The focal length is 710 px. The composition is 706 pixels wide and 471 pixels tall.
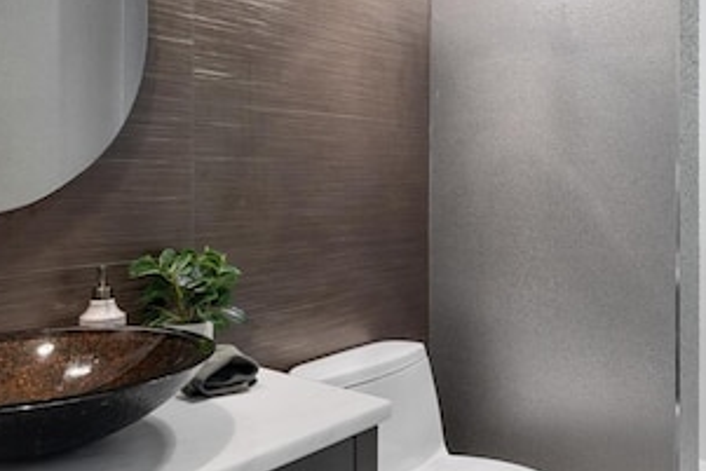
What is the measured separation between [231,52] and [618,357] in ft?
4.03

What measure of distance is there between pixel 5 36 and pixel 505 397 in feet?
5.01

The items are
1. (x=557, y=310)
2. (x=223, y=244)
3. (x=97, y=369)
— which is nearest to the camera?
(x=97, y=369)

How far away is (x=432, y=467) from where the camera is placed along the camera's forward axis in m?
1.83

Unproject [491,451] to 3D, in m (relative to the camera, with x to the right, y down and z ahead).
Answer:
(0.42, 0.63, 2.10)

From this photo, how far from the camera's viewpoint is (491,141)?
6.64 ft

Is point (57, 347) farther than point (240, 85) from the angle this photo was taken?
No

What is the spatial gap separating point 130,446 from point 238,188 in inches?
29.0

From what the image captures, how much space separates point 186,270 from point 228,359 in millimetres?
270

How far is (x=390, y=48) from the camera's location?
6.54 feet

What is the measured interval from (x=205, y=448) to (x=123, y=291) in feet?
1.79

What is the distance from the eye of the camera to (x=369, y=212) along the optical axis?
197 centimetres

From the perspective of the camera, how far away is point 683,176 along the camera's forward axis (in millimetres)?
1685

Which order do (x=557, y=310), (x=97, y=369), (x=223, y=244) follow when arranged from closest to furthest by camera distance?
(x=97, y=369)
(x=223, y=244)
(x=557, y=310)

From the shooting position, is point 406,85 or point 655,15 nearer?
point 655,15

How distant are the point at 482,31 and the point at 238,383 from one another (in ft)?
4.22

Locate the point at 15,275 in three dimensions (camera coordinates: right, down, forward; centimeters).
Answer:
(-56, 6, 129)

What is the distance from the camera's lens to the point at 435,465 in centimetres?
184

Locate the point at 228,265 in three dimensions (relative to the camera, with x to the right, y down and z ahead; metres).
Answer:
(-0.26, 0.06, 1.59)

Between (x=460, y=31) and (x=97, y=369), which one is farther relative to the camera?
(x=460, y=31)

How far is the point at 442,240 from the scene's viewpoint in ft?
7.12

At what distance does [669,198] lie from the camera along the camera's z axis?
1.69 meters

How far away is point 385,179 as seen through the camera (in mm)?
2016
